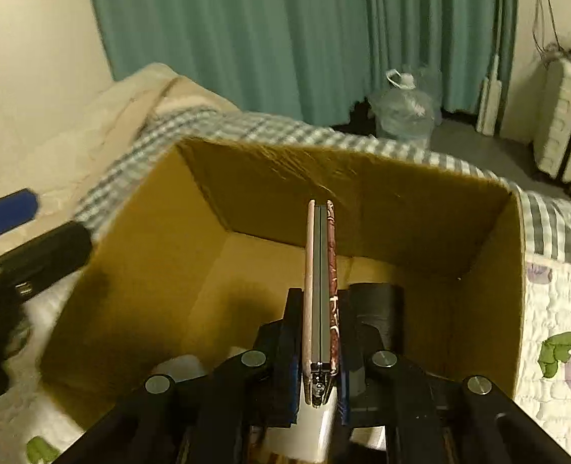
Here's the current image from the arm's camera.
Checking: how far is the thin pink book at pixel <320, 276> from my camera right now? Round it. Spell it out.
nine centimetres
I'd like the distance from the camera to the box at pixel <493, 282>. Round it. Spell it out.
thirteen centimetres
Is the distance from the camera to the point at <183, 141> smaller than the distance from the camera to the point at <507, 175>?
yes
Checking: how far is the box at pixel <493, 282> from the thin pink book at pixel <320, 276>? Round it. Spell it out.
eleven centimetres
